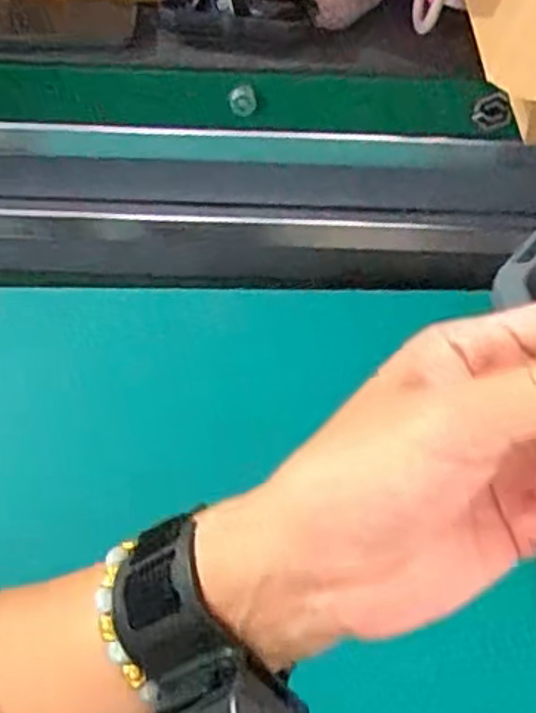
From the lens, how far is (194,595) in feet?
0.825

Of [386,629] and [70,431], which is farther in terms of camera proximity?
[70,431]

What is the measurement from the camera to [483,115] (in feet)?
1.959

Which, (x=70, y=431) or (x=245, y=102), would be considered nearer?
(x=245, y=102)

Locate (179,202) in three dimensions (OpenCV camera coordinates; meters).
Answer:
(-0.071, -0.122, 0.653)

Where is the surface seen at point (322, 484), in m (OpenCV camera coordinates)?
(0.015, 0.034, 0.226)

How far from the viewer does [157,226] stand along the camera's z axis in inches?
26.34

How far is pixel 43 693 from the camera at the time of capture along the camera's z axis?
277 millimetres

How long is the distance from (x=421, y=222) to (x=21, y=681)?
492 millimetres

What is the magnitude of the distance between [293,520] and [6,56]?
17.52 inches

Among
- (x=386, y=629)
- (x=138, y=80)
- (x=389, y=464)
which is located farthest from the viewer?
(x=138, y=80)

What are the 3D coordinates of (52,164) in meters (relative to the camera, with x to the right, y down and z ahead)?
(-0.163, -0.145, 0.615)

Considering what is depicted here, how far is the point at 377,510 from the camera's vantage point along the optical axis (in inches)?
8.64

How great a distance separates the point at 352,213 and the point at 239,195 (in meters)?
0.092

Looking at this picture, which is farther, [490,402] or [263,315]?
[263,315]

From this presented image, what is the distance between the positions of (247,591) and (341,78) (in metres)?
0.422

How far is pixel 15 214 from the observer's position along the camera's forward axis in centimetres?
64.9

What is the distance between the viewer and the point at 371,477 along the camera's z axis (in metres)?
0.219

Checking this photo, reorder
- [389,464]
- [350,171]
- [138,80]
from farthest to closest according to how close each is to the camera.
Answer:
[350,171] → [138,80] → [389,464]

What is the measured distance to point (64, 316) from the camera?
60.8 cm

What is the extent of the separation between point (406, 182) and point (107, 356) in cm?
26.8

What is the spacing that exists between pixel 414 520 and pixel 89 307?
1.409 feet

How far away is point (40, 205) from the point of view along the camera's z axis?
0.645 m
